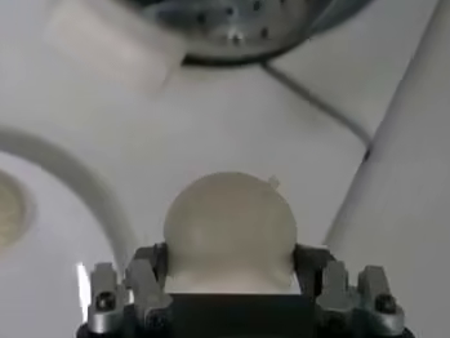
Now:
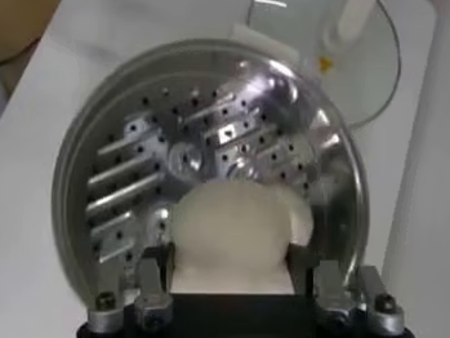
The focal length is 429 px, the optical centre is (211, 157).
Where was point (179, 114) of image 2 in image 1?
out of view
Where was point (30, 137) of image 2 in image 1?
out of view
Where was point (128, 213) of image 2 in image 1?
out of view
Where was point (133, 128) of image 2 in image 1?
out of view
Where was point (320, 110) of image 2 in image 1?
out of view
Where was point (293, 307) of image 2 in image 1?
on the gripper
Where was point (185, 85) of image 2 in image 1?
out of view
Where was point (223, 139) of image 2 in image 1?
out of view
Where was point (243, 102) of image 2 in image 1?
out of view
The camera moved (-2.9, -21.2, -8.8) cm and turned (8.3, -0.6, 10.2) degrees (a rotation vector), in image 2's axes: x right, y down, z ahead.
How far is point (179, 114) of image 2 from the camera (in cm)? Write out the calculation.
In image 1: out of view, so can't triangulate
Depth: about 46.0 cm
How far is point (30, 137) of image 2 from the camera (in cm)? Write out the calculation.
In image 1: out of view, so can't triangulate
Depth: about 55.9 cm
